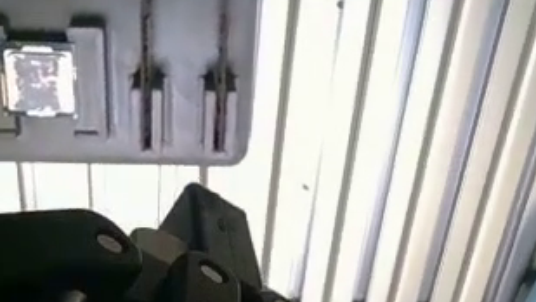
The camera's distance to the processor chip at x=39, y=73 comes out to 33.2 centimeters.
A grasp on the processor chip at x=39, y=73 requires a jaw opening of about 3.4 centimeters.
